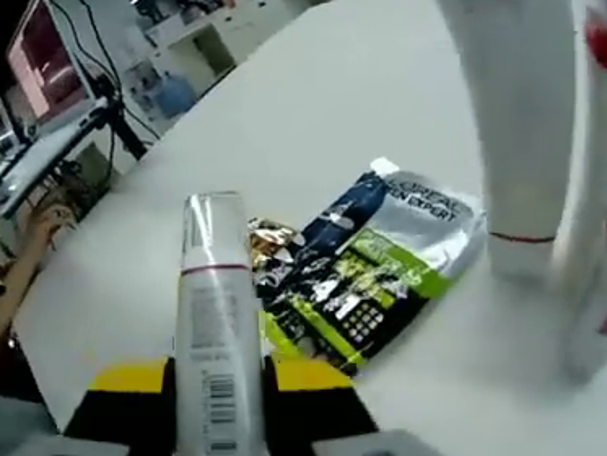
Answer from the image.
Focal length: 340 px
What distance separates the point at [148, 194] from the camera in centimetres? approximately 44.5 centimetres
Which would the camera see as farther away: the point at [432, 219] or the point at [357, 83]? the point at [357, 83]
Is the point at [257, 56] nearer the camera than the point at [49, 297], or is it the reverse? the point at [49, 297]
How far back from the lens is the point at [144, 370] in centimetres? approximately 8.7 centimetres
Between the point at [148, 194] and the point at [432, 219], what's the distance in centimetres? approximately 38.0 centimetres
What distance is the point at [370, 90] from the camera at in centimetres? approximately 38.7 centimetres
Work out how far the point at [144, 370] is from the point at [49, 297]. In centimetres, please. approximately 40.0 centimetres
